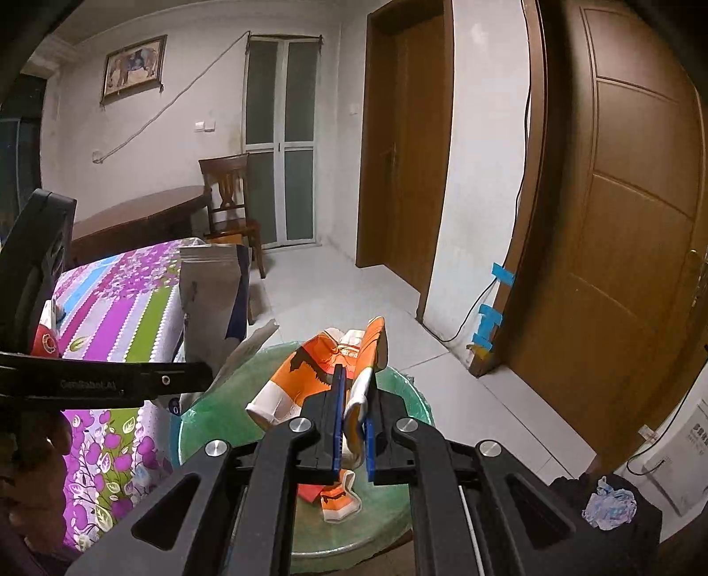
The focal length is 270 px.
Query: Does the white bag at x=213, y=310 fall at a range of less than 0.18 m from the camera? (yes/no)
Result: yes
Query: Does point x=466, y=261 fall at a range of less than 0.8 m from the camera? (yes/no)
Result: no
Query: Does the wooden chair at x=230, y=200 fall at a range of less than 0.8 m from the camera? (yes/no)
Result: no
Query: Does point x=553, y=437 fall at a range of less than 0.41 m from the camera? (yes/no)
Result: no
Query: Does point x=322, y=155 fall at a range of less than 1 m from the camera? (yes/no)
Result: no
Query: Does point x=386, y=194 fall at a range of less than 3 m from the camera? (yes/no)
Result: yes
